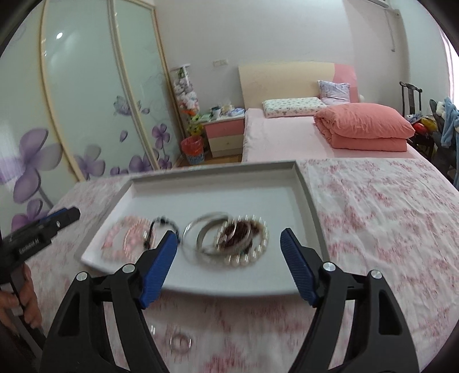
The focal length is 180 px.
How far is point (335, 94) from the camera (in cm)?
155.7
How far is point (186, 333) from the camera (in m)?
0.121
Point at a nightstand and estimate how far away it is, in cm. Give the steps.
Pixel: (225, 132)
Edges: (223, 115), (228, 155)
Size in pixels = √((228 - 223)² + (155 - 115)²) = 40 px
Actual size ≈ 46.4 cm
Depth = focal length × actual size / size in pixels = 180 × 46.4 / 40 = 208.8 cm
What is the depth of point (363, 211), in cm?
19.7
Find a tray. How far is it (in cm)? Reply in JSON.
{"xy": [273, 192], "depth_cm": 26.9}
